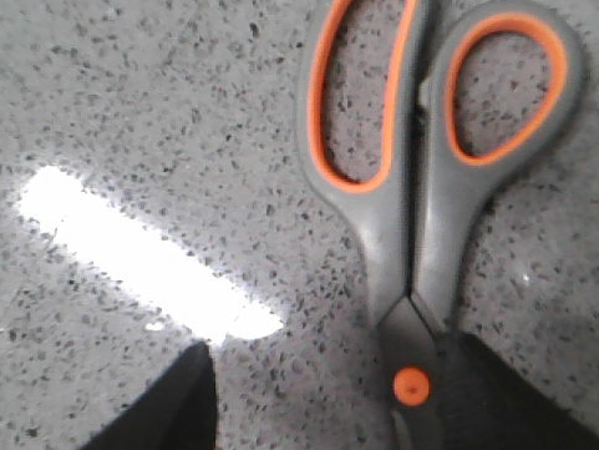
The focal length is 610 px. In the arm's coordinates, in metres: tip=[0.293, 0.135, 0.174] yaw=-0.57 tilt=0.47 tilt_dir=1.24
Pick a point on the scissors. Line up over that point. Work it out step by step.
Scissors: pixel (411, 274)
Where the gripper would land: (359, 348)
Gap right in the picture ≈ 0.016 m
Gap up in the picture ≈ 0.021 m
Picture right, in the arm's axes = (cos(yaw), sin(yaw)) = (cos(-0.57), sin(-0.57)) = (0.842, -0.540)
Picture up, in the arm's axes = (-sin(yaw), cos(yaw)) = (0.540, 0.842)
Move = gap right * picture right + gap up * picture up = 0.016 * (0.842, -0.540) + 0.021 * (0.540, 0.842) = (0.025, 0.009) m
Goal = tip + move = (0.293, 0.135) + (0.025, 0.009) = (0.318, 0.144) m
Distance to move = sqrt(0.025^2 + 0.009^2) = 0.027 m
Lined up to begin with (within 0.02 m)? 0.027 >= 0.02, so no
